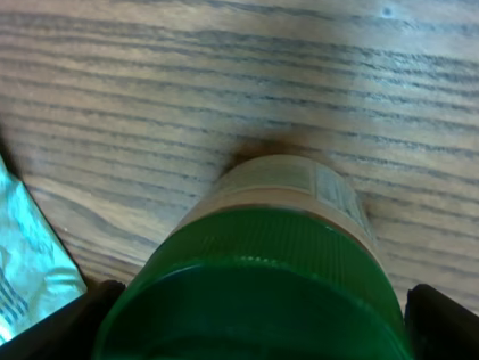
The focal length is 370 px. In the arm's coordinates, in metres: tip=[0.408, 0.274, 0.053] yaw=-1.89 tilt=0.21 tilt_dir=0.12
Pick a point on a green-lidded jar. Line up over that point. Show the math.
Green-lidded jar: pixel (258, 294)
Spot straight below the gripper: (283, 217)
Gap right in the image ≈ 0.000 m
Gap up in the image ≈ 0.018 m (measured parallel to the ground, though from here the point appears below the landing spot)
Image right, in the arm's axes = (cos(yaw), sin(yaw)) = (cos(-1.89), sin(-1.89)) = (-0.314, -0.949)
Image up, in the arm's axes = (-sin(yaw), cos(yaw)) = (0.949, -0.314)
Move = gap right × image right + gap up × image up = 0.000 × (-0.314, -0.949) + 0.018 × (0.949, -0.314) = (0.017, -0.006) m
Goal = tip + move = (0.408, 0.274) + (0.017, -0.006) = (0.425, 0.268) m
Length of the move = √(0.017² + (-0.006)²) = 0.018 m
Lined up before moving (within 0.02 m)? 0.018 < 0.02, so yes
